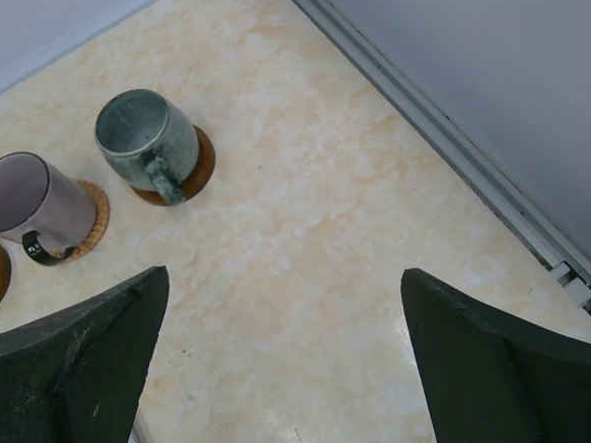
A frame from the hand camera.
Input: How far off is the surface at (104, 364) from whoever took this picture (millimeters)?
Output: Close to 99 millimeters.
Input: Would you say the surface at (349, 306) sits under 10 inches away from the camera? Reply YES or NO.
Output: NO.
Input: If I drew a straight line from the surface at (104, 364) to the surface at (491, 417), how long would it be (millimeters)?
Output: About 93 millimeters apart.
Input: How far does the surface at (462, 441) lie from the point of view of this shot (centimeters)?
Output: I'd estimate 10.0 centimeters.
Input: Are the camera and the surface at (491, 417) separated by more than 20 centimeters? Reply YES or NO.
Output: NO.
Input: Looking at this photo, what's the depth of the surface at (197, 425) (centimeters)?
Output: Roughly 37.1 centimeters from the viewpoint.
